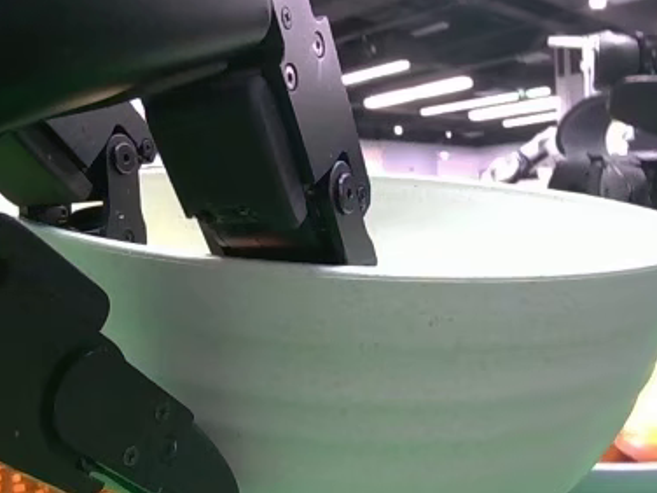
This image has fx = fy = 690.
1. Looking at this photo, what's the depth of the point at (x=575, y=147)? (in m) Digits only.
2.13
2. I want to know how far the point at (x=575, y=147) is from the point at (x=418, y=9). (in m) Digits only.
4.83
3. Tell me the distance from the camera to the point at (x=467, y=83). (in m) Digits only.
6.52
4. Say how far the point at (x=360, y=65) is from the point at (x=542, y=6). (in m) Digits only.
1.81
